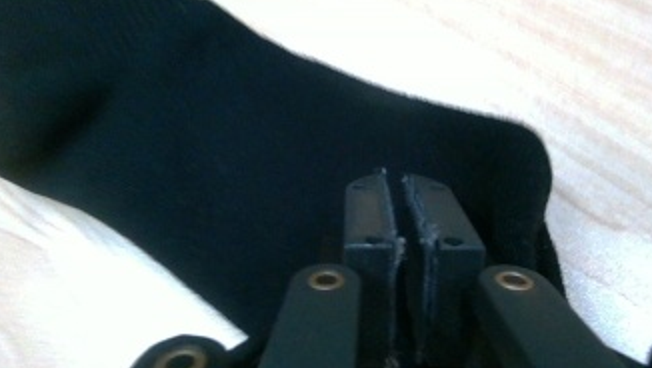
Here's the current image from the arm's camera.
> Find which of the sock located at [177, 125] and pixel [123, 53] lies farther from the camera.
pixel [123, 53]
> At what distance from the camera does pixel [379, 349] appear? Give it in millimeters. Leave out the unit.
77
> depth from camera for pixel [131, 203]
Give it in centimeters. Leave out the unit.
11.8
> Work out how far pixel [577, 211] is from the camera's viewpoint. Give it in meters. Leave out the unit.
0.116
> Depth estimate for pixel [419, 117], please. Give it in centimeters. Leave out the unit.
11.2
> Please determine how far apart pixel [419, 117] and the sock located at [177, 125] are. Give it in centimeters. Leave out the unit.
7.1
